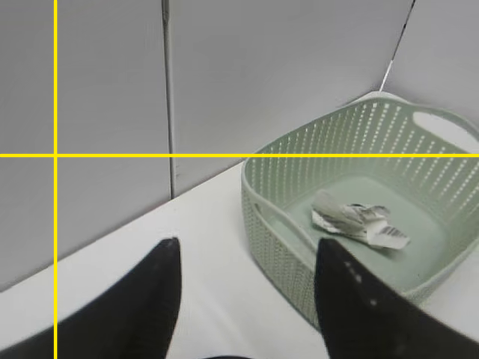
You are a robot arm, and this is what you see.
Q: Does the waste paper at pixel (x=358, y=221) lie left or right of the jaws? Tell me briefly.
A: Right, that's it.
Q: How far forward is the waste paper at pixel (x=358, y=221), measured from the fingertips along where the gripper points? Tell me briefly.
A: The waste paper at pixel (x=358, y=221): 185 millimetres.
